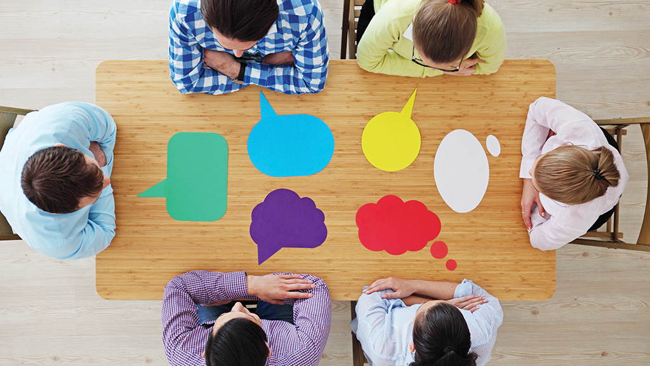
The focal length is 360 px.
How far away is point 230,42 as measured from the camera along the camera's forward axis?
1.05m

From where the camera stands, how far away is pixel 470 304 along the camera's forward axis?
53.1 inches

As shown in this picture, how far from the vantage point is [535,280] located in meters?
1.40

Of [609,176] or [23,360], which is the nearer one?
[609,176]

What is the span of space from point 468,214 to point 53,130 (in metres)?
1.48

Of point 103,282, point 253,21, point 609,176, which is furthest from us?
point 103,282

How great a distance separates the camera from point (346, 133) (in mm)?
1408

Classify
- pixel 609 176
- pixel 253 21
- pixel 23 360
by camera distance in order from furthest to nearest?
pixel 23 360
pixel 609 176
pixel 253 21

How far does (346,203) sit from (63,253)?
3.32 feet

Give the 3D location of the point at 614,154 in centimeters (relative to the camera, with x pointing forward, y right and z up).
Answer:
(129, 103, 10)

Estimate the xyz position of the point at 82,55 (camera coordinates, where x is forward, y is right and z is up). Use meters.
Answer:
(2.12, -1.41, 0.74)

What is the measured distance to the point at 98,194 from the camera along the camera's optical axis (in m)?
1.20

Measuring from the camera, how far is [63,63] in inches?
83.4

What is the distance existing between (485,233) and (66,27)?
98.2 inches

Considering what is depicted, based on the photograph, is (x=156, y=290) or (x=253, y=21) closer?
(x=253, y=21)

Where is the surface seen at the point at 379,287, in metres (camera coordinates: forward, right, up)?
(1.37, 0.20, -0.39)

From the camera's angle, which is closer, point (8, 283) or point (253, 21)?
point (253, 21)

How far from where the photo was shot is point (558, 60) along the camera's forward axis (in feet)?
7.02

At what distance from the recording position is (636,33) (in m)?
2.14

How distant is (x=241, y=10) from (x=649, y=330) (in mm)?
2665

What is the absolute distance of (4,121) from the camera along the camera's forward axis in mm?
1323

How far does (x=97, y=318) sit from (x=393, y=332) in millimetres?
1723

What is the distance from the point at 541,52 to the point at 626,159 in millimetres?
787
